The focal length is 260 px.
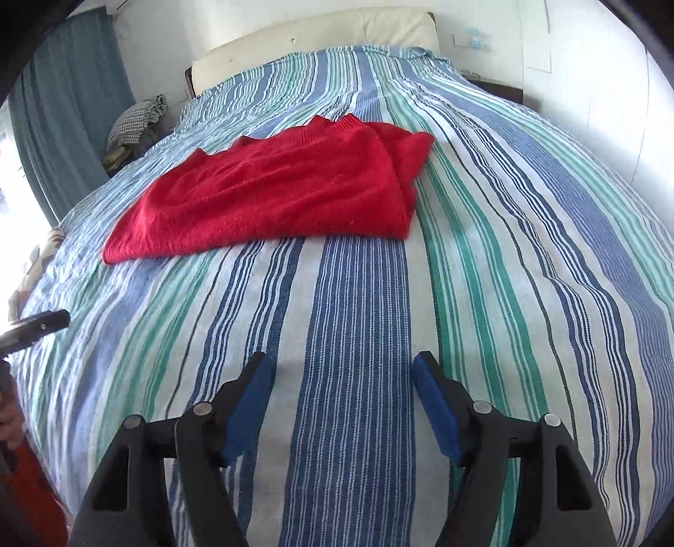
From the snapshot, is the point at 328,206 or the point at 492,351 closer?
the point at 492,351

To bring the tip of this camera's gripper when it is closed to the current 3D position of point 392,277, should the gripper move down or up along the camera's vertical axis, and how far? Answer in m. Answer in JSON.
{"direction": "up", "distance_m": 0.042}

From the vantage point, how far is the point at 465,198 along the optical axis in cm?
17.9

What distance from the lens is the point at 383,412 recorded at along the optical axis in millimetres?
98

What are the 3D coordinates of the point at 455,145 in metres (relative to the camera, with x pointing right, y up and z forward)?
(0.130, 0.159, 0.238)

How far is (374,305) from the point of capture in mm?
133

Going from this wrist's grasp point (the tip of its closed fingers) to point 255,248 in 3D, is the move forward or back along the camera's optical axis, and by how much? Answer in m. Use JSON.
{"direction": "forward", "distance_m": 0.045}

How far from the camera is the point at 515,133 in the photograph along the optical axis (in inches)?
9.45

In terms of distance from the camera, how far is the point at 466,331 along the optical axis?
0.115 metres

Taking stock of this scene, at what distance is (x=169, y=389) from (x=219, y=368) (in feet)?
0.121

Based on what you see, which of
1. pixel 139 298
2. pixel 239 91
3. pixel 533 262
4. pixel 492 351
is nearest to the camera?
pixel 492 351

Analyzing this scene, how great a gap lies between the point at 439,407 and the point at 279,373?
7.3cm

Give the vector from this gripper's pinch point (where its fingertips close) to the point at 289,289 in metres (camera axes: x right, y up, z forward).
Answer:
(-0.030, 0.035, 0.018)

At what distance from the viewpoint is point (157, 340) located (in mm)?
139

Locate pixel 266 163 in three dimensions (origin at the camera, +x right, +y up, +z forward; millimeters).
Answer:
(-73, 124, 231)

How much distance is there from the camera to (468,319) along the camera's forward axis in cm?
11.9

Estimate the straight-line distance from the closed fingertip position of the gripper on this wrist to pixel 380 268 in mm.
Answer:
56

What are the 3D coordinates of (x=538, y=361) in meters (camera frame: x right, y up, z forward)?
(0.096, -0.036, 0.094)

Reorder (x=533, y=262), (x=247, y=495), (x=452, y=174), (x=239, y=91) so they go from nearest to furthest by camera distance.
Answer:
(x=247, y=495), (x=533, y=262), (x=452, y=174), (x=239, y=91)

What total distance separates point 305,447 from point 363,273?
3.81 inches

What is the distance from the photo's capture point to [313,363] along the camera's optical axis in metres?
0.117

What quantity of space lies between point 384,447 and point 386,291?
8.0 cm

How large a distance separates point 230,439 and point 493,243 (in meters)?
0.173

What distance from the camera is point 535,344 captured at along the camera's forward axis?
0.100 meters

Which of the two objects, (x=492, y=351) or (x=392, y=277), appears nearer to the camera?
(x=492, y=351)

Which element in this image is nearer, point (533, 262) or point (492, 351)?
point (492, 351)

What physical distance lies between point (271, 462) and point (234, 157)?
0.342m
